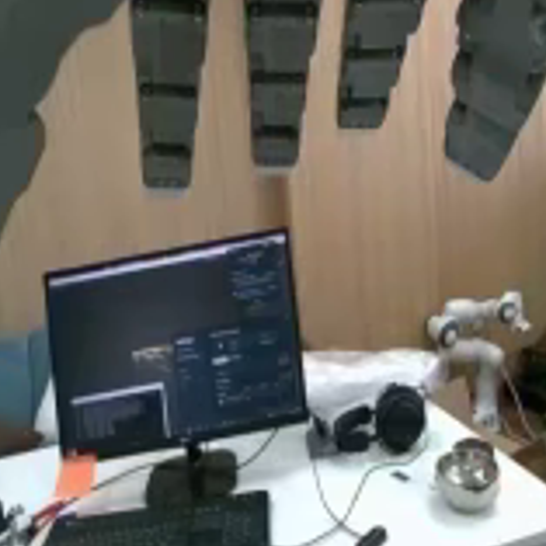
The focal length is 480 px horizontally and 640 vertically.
Q: closest to cam between the point at x=314, y=109 and the keyboard at x=158, y=537?
A: keyboard at x=158, y=537
Q: In three-dimensional space, how far apart are the point at x=26, y=252 and the point at x=29, y=206? Give it in feet. Number only.
A: 0.6
Q: Point to a monitor, then give the depth in feet.
A: x=179, y=342, 3.3ft
Q: Find a shiny metal bowl and give the pixel.
A: x=467, y=474
